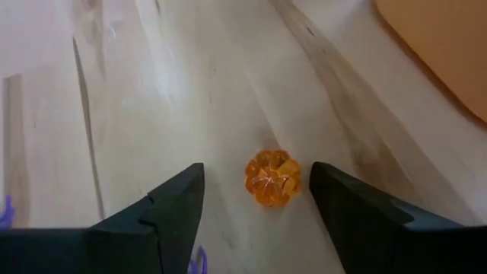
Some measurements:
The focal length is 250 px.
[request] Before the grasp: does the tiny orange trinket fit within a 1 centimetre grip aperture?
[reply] No
